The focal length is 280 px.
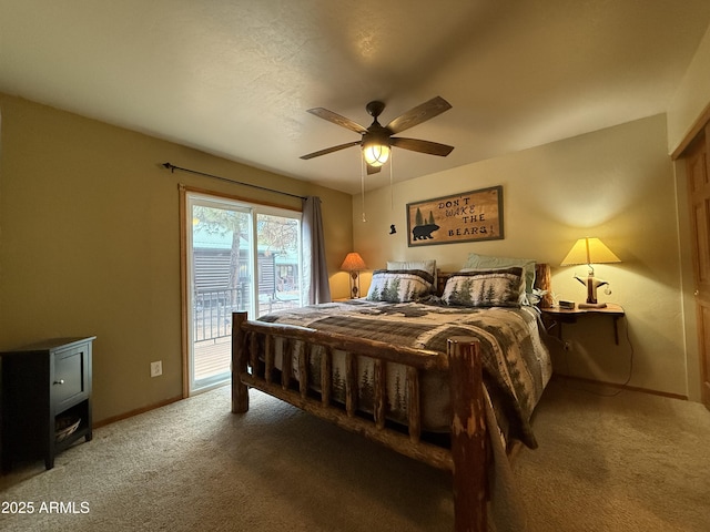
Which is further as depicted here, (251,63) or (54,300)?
(54,300)

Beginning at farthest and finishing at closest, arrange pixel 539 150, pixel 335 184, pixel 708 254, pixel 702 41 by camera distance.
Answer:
pixel 335 184
pixel 539 150
pixel 708 254
pixel 702 41

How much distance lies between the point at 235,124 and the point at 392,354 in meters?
2.17

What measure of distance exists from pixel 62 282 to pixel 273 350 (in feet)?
5.08

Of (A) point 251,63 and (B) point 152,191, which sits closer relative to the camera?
(A) point 251,63

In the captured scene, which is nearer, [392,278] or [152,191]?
[152,191]

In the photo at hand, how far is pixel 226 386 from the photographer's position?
9.31ft

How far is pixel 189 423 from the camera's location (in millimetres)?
2109

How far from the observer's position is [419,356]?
1.21 meters

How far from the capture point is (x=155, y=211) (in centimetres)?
244

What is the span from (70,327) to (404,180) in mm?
3577

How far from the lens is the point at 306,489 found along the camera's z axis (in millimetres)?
1438

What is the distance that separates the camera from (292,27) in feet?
4.58

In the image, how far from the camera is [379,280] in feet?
10.2

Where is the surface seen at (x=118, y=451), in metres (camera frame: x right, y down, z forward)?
(-1.49, 1.17, 1.79)

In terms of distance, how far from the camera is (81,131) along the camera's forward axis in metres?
2.10

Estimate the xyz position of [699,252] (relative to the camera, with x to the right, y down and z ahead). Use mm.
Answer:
(2500, -101, 2066)

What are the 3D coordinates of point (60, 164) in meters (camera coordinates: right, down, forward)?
(-2.07, -0.71, 2.00)

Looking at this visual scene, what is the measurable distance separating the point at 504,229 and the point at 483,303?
1.07 m

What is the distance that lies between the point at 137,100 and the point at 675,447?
4018 millimetres

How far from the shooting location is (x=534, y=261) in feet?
9.13

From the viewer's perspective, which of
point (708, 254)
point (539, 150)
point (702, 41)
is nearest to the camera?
point (702, 41)

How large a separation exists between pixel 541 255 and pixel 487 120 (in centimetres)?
144
